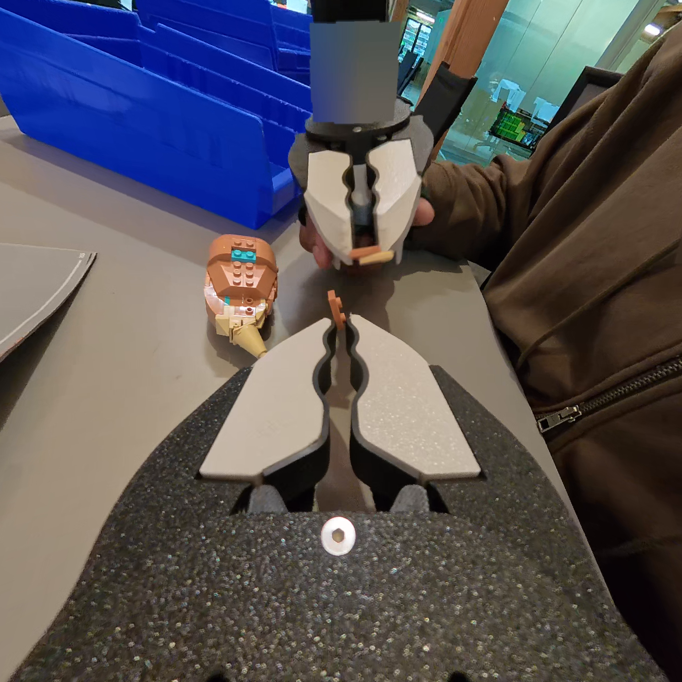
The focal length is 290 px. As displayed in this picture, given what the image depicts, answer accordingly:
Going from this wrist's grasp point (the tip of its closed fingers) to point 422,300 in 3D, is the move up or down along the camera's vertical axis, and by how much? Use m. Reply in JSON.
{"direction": "up", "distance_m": 0.035}

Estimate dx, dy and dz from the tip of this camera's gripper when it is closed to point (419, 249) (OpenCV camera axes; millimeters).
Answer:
(103, -110, 228)

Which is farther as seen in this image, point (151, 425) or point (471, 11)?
point (471, 11)

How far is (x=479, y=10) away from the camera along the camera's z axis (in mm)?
1163

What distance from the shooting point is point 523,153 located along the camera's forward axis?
152.44 inches

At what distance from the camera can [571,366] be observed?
0.24 m

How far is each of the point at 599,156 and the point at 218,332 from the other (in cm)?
33.8

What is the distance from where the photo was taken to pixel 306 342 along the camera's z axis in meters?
0.11

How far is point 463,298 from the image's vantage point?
1.101ft

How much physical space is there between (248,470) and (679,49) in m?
0.39

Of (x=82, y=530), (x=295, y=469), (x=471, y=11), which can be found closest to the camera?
(x=295, y=469)

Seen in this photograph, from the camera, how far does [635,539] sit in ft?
0.55

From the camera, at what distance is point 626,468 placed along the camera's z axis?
0.18 m

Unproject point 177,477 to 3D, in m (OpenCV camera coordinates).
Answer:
(-0.036, 0.030, 0.063)

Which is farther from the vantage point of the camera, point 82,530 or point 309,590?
point 82,530

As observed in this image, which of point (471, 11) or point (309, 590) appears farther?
point (471, 11)

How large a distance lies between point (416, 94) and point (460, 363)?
209.53 inches

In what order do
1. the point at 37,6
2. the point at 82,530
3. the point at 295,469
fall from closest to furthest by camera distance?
1. the point at 295,469
2. the point at 82,530
3. the point at 37,6

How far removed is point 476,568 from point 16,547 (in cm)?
17.0

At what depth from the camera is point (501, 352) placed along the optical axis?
28.7 cm

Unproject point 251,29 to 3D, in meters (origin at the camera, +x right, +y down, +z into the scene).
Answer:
(-0.150, -0.523, 0.481)

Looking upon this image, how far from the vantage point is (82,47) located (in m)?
0.22

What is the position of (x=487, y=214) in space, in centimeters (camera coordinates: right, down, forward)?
(16.9, -14.6, 33.1)

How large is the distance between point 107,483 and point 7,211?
247mm

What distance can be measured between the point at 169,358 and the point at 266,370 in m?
0.12

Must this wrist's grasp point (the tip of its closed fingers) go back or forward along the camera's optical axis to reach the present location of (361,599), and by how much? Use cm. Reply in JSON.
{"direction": "back", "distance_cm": 10.2}

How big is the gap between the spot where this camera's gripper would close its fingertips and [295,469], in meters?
0.09
